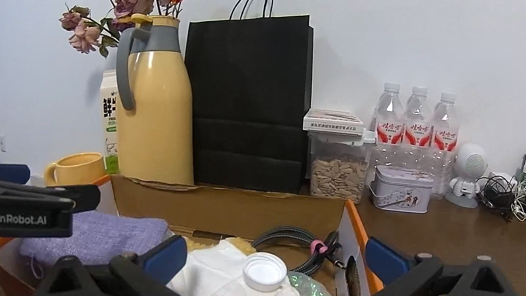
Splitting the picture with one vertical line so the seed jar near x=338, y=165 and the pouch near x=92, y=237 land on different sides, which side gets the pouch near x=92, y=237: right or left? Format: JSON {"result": "left"}
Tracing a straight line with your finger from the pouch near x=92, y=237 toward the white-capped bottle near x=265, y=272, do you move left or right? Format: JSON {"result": "right"}
